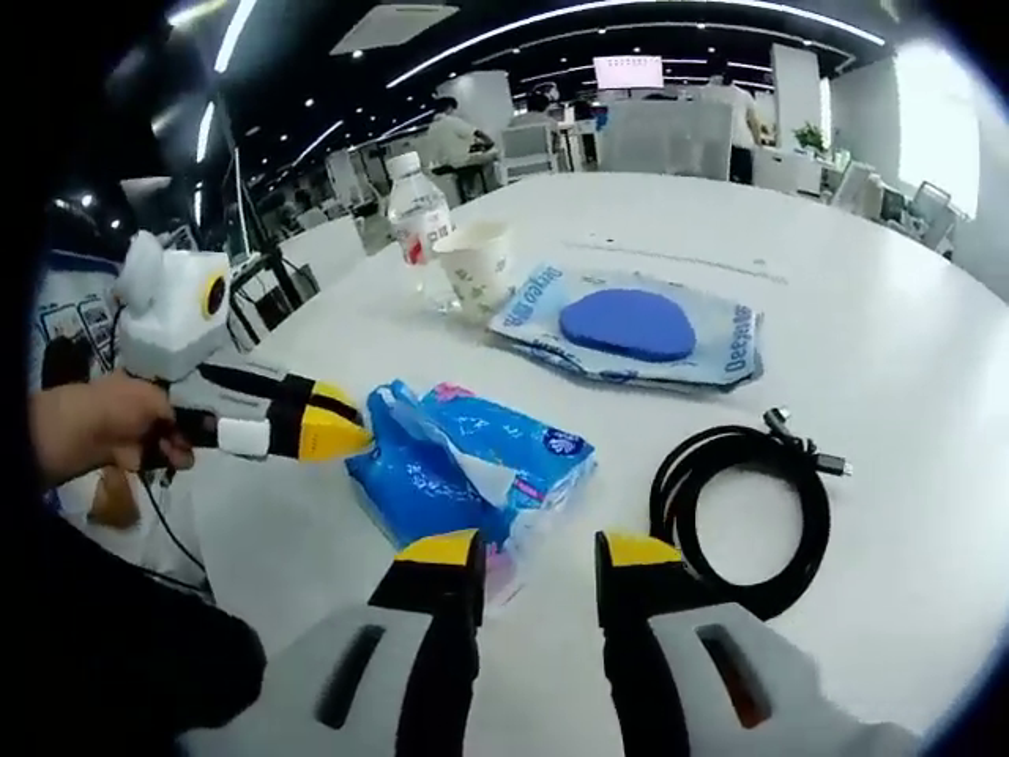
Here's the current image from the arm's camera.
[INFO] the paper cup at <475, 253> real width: 6.0cm.
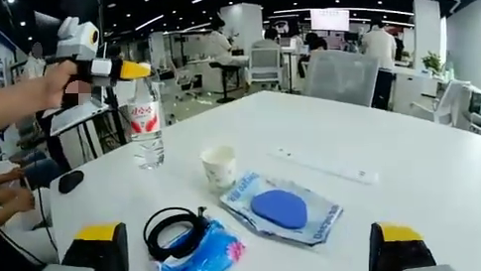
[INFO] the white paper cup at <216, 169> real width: 6.1cm.
